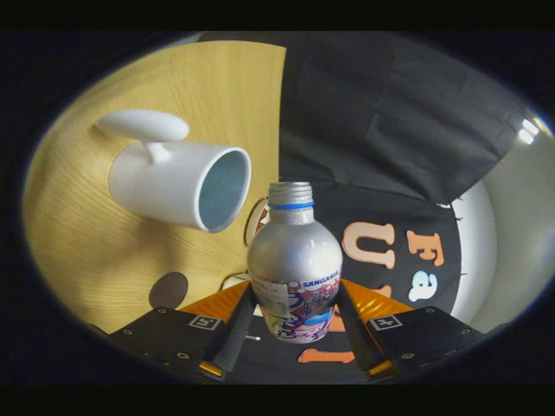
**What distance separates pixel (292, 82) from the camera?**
About 57.0 centimeters.

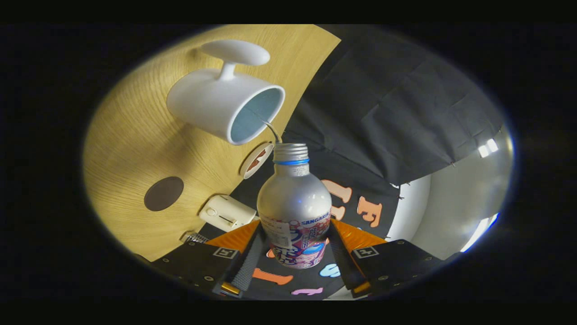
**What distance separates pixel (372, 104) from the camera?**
About 61.1 centimeters.

